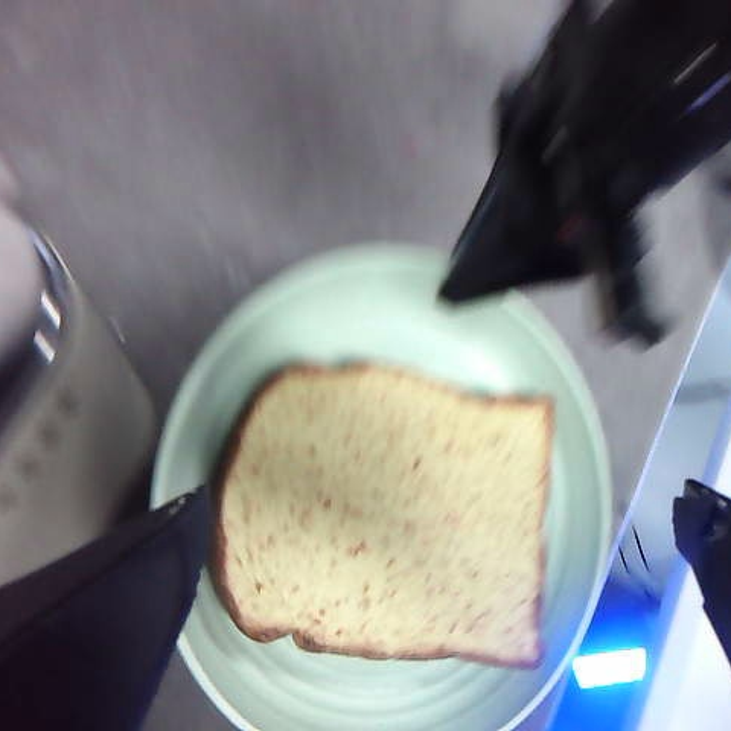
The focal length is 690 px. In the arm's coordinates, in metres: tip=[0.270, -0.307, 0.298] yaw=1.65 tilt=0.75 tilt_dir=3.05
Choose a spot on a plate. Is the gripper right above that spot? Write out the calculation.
Plate: pixel (280, 692)
Spot straight below the gripper: (370, 598)
Error right in the image ≈ -0.024 m
Error up in the image ≈ -0.027 m
Image right, in the arm's axes = (cos(yaw), sin(yaw)) = (cos(1.65), sin(1.65)) = (-0.079, 0.997)
Image up, in the arm's axes = (-sin(yaw), cos(yaw)) = (-0.997, -0.079)
Move = error right · image right + error up · image up = -0.024 · (-0.079, 0.997) + (-0.027) · (-0.997, -0.079) = (0.029, -0.022) m
Goal = tip + move = (0.270, -0.307) + (0.029, -0.022) = (0.299, -0.329) m
Length of the move = √(0.029² + (-0.022)²) = 0.036 m
Lined up (within 0.02 m)? 0.036 ≥ 0.02, so no
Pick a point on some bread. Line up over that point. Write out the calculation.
Bread: pixel (383, 491)
Spot straight below the gripper: (370, 598)
Error right in the image ≈ -0.003 m
Error up in the image ≈ 0.033 m
Image right, in the arm's axes = (cos(yaw), sin(yaw)) = (cos(1.65), sin(1.65)) = (-0.079, 0.997)
Image up, in the arm's axes = (-sin(yaw), cos(yaw)) = (-0.997, -0.079)
Move = error right · image right + error up · image up = -0.003 · (-0.079, 0.997) + 0.033 · (-0.997, -0.079) = (-0.033, -0.006) m
Goal = tip + move = (0.270, -0.307) + (-0.033, -0.006) = (0.237, -0.313) m
Length of the move = √((-0.033)² + (-0.006)²) = 0.034 m
Already lined up (within 0.02 m)? 0.034 ≥ 0.02, so no
